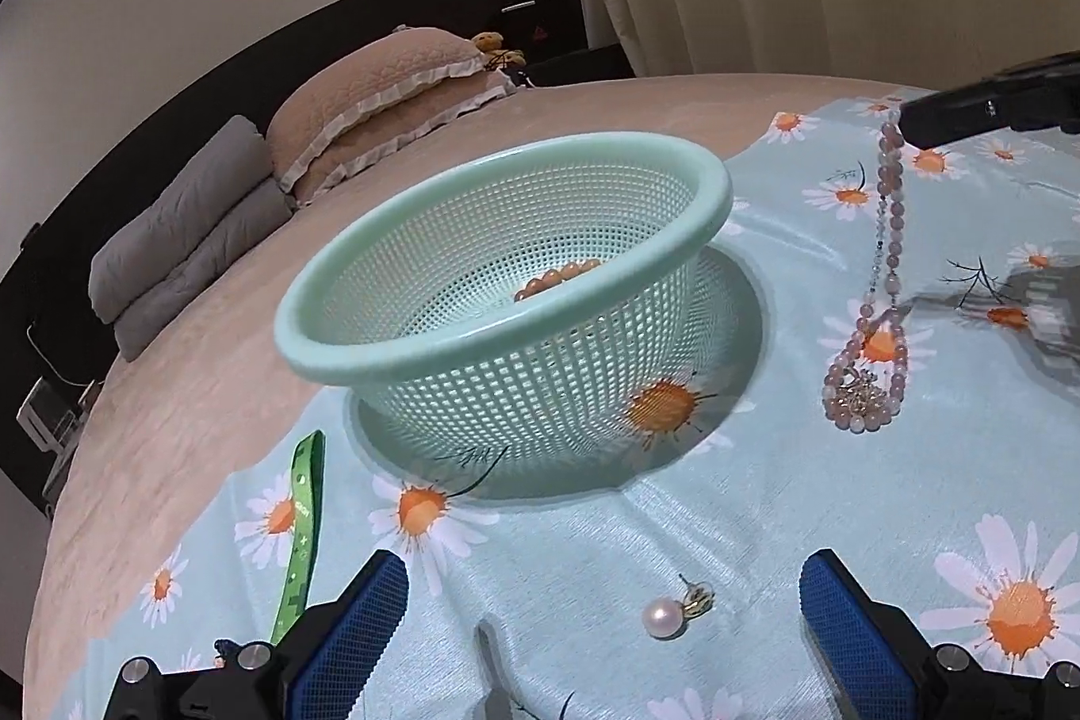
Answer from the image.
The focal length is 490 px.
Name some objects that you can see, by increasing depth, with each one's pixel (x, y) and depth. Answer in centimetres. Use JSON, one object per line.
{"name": "pearl pendant", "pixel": [663, 618], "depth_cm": 13.1}
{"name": "green strap", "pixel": [306, 474], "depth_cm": 20.3}
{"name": "mint green plastic basket", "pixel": [446, 247], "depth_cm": 28.1}
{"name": "pink pillow", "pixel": [389, 70], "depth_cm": 95.7}
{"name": "pink pillow", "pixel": [378, 136], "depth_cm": 104.5}
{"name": "teddy bear", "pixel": [491, 44], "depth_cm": 131.0}

